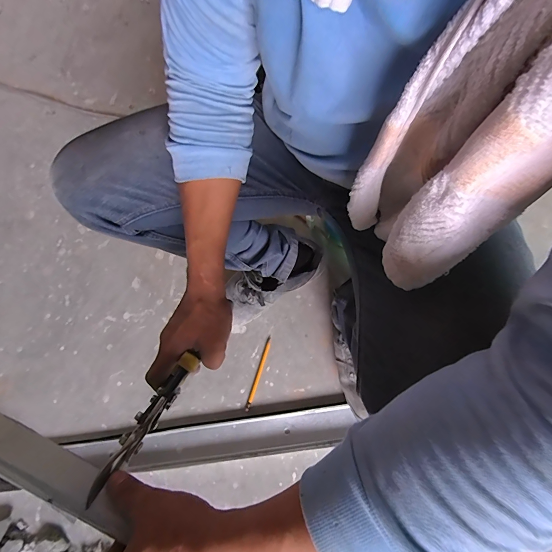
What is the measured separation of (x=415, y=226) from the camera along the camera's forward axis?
0.738 ft

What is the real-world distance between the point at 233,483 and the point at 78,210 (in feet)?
1.961

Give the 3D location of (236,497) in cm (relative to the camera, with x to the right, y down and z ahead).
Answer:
(-8.0, 45.6, 64.5)

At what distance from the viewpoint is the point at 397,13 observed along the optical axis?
190 mm

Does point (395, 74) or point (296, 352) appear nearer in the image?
point (395, 74)

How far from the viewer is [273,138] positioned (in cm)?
43.6

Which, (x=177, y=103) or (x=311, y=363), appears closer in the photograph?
(x=177, y=103)

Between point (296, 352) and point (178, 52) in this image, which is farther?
point (296, 352)

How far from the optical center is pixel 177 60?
0.320 m

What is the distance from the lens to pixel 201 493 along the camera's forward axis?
2.135 feet

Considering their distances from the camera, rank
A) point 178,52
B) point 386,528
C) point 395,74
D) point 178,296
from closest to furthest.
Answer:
1. point 386,528
2. point 395,74
3. point 178,52
4. point 178,296

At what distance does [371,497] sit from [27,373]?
0.871 meters

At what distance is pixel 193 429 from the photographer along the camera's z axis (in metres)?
0.686

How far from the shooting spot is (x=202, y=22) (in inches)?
10.56

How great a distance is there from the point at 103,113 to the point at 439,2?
41.41 inches

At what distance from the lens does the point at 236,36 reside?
286 mm

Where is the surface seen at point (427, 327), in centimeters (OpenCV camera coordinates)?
(13.7, 4.6, 28.5)

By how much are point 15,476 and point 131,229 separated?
0.941 feet

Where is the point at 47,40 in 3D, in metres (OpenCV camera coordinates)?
(-0.762, -0.785, 1.044)

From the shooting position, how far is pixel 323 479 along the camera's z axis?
0.660 ft

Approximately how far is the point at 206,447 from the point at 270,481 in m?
0.151

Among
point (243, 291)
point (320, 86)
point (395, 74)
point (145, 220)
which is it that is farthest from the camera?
point (243, 291)

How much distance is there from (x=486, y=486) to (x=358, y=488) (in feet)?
0.213
